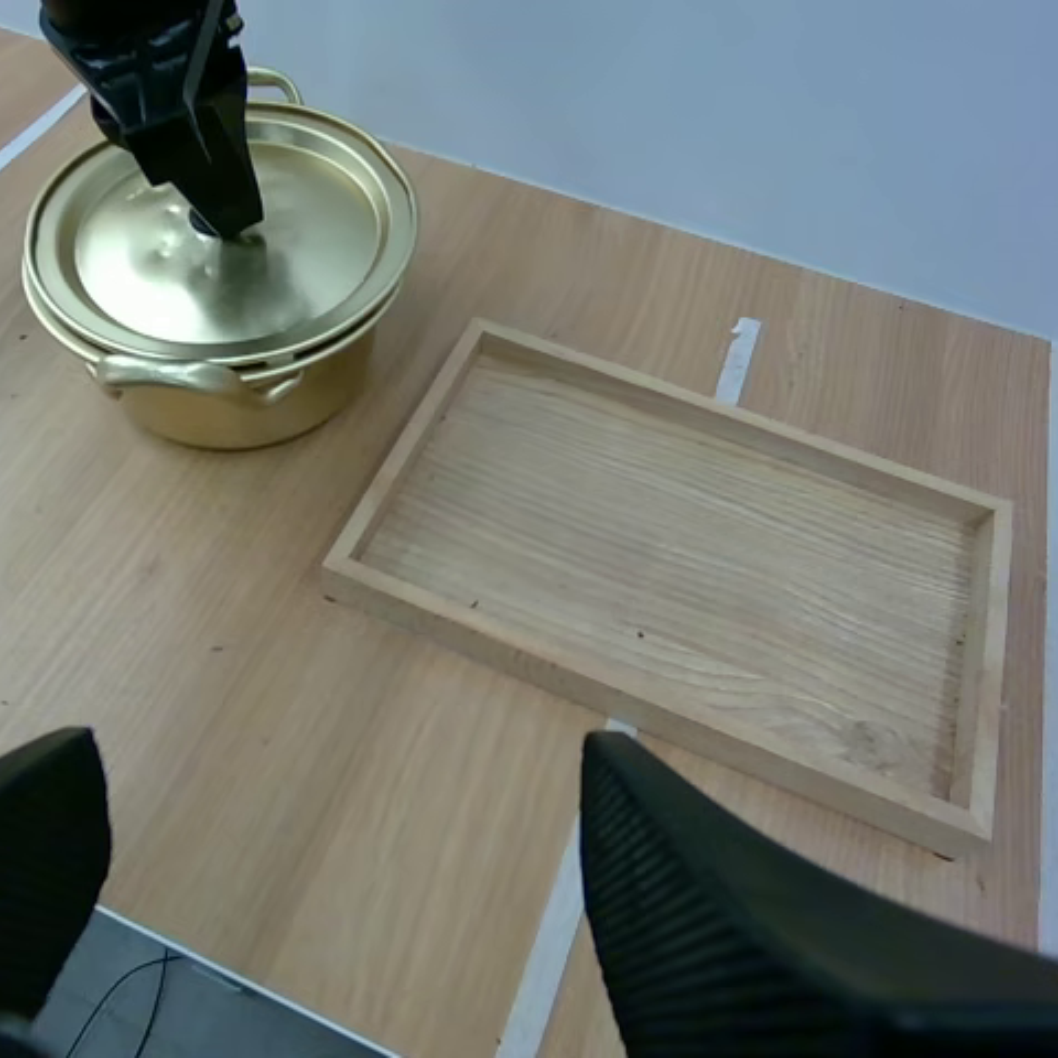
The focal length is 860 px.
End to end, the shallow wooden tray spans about 0.259 metres.
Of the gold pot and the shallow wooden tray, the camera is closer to the gold pot.
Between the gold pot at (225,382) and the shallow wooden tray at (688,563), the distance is 0.204 metres.
